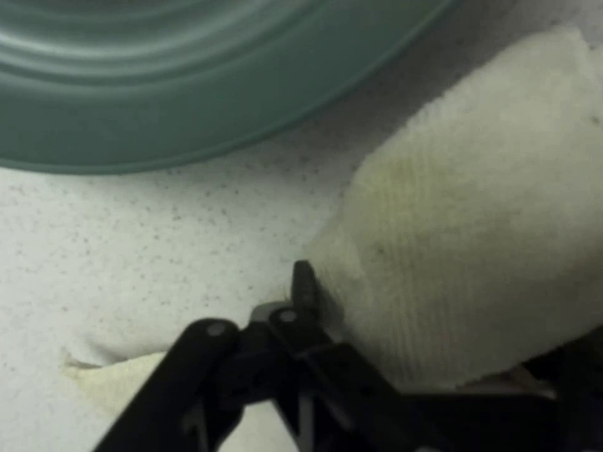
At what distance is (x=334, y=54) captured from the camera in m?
0.105

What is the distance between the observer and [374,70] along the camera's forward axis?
0.095 metres

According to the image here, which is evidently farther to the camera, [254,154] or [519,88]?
[254,154]

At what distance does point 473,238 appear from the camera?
0.116m

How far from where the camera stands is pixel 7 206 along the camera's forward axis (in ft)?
0.581

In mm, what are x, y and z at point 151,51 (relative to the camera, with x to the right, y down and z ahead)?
(-41, -48, 127)

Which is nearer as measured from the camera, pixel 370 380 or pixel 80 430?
pixel 370 380

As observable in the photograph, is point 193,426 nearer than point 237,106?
Yes

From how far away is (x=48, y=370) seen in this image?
0.229 meters

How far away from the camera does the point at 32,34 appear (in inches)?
5.18

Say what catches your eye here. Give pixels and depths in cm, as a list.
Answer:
- plate [127, 119]: 12.5 cm
- towel [485, 207]: 11.3 cm

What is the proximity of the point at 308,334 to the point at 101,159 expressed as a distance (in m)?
0.070

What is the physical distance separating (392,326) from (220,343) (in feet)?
0.160

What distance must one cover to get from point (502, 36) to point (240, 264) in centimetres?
11.4

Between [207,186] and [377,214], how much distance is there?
0.208 ft

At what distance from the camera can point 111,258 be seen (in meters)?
0.184

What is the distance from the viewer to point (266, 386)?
11.8cm

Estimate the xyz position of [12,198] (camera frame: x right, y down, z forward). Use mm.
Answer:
(-108, -10, 175)
